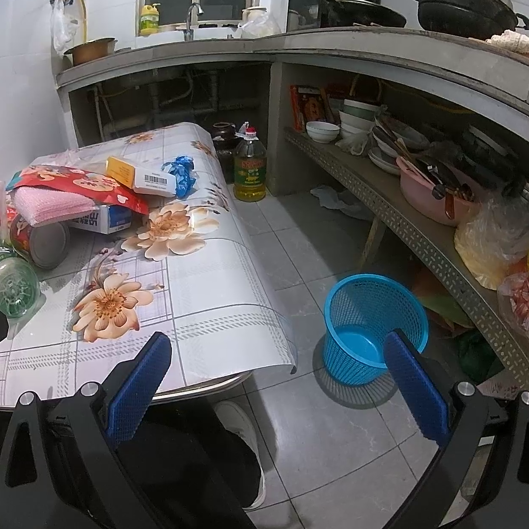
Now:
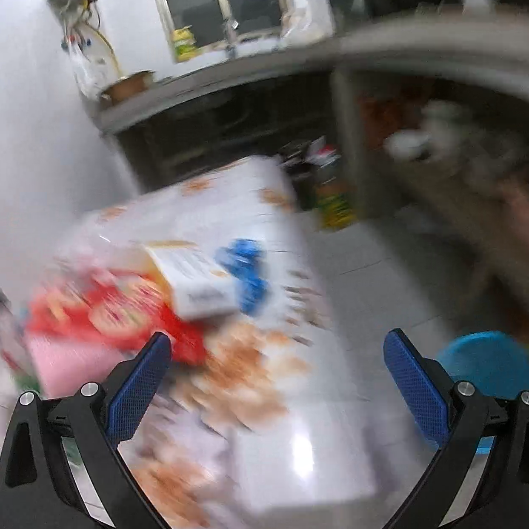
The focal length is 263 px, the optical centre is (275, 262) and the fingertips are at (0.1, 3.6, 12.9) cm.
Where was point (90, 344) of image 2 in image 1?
[70, 193]
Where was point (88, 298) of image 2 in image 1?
[67, 175]
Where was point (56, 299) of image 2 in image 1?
[43, 171]
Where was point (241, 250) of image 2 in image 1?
[180, 161]
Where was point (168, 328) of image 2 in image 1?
[125, 195]
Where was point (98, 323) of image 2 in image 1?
[76, 184]
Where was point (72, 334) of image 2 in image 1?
[57, 187]
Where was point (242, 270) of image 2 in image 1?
[179, 171]
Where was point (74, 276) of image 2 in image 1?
[52, 168]
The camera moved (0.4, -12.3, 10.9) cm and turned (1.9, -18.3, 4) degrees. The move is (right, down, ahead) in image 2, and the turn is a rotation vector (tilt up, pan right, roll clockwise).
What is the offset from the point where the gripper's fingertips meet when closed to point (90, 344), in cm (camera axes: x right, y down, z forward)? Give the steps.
In image 1: (70, 193)
Lens distortion: too large to triangulate
Depth ≈ 16.9 cm
Right of the camera ≈ -15.2 cm
Down from the camera ≈ 6.7 cm
From the fingertips = (right, down, depth) - fingertips = (-15.2, 6.7, 16.9) - (0.1, 3.6, 12.9) = (-15.3, 3.1, 4.0) cm
Between the fingers? no
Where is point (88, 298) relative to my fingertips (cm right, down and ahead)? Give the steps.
In image 1: (67, 175)
Lens distortion: too large to triangulate
Depth ≈ 21.3 cm
Right of the camera ≈ -18.7 cm
Down from the camera ≈ 3.7 cm
From the fingertips = (right, down, depth) - fingertips = (-18.7, 3.7, 21.3) - (0.1, 3.6, 12.9) = (-18.8, 0.1, 8.4) cm
Between the fingers? no
